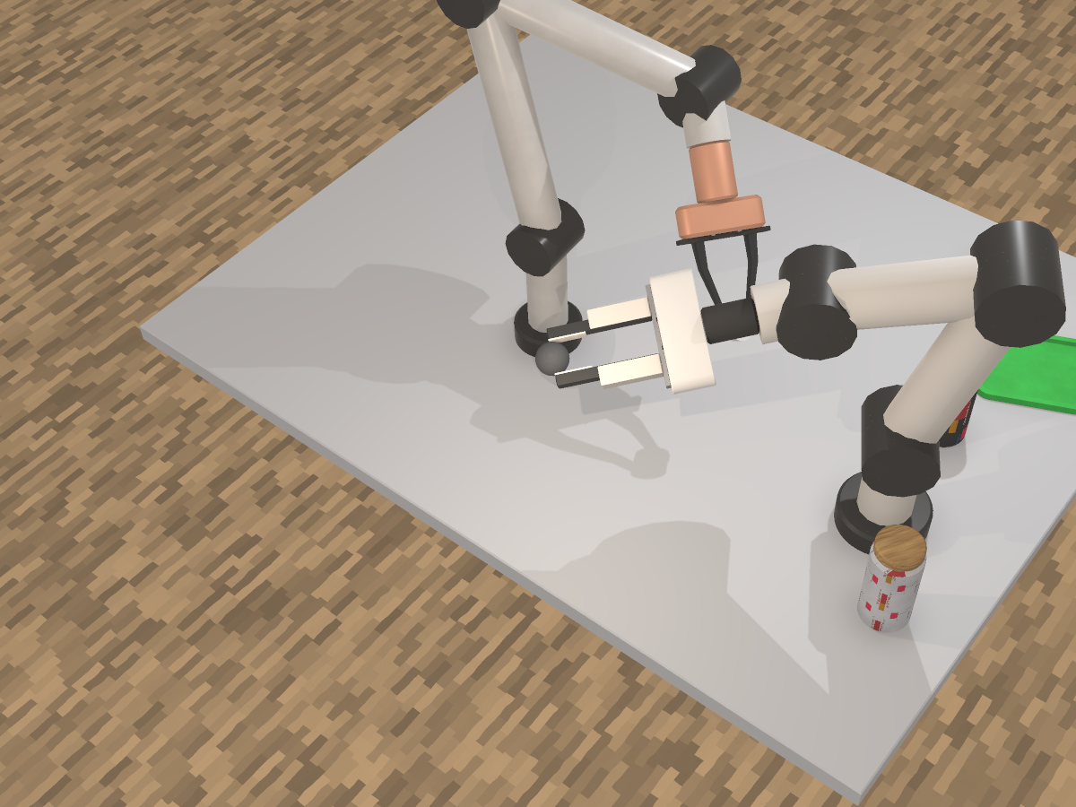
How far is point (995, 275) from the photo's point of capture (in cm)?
149.2

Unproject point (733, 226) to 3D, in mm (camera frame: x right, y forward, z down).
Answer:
(240, 1812, -217)

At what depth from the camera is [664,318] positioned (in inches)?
66.65

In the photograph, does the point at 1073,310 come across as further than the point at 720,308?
Yes

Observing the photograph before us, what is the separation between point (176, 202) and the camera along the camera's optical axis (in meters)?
3.453

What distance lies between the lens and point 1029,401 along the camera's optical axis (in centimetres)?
196.2

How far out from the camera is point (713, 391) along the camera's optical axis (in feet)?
6.576

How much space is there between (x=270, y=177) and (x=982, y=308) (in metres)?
2.318

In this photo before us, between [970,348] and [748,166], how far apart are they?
0.823m

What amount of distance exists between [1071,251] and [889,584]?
6.060ft

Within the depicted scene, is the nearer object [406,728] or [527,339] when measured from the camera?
[527,339]

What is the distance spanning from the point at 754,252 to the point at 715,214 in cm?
7.0

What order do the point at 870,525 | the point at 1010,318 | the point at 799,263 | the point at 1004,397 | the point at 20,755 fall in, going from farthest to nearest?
the point at 20,755 > the point at 1004,397 > the point at 870,525 > the point at 799,263 > the point at 1010,318

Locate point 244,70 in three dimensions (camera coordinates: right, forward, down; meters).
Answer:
(-0.751, 3.790, -0.852)

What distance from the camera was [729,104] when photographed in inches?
143.21

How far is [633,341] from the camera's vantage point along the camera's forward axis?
207.1 cm

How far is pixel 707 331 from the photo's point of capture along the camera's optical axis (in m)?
1.678

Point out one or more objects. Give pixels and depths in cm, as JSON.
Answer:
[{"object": "jar", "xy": [892, 578], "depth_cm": 165.8}]
